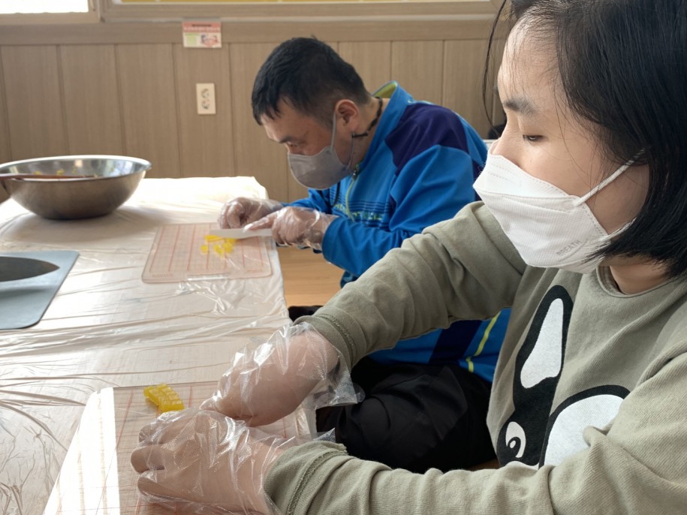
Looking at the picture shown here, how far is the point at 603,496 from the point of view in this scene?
0.46 metres

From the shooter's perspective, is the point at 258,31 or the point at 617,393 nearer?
the point at 617,393

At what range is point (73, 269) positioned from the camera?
1.19 metres

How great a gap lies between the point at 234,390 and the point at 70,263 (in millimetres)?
632

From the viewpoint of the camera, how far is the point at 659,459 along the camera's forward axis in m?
0.46

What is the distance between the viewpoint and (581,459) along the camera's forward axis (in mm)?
485

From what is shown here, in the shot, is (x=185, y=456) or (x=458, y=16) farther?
(x=458, y=16)

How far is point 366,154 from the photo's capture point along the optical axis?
1441mm

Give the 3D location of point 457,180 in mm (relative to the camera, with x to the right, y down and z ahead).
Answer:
(198, -134, 1259)

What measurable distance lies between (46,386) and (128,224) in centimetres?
75

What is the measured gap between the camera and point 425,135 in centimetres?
132

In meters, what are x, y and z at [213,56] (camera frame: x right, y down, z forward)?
(-0.47, -0.72, 2.56)

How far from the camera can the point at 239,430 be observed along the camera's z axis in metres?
0.62

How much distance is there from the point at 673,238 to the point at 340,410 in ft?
2.45

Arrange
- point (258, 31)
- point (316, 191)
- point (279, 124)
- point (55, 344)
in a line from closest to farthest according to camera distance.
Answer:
point (55, 344)
point (279, 124)
point (316, 191)
point (258, 31)

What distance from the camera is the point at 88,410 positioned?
72 cm

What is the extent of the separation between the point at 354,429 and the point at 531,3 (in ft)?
2.37

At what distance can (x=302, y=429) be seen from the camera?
2.34ft

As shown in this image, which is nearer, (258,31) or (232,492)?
(232,492)

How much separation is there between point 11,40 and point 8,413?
2115mm

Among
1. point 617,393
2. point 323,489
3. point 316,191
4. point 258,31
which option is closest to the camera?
point 323,489

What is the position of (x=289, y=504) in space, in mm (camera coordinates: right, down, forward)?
(-40, 181, 535)

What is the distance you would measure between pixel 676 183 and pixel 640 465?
0.21 metres
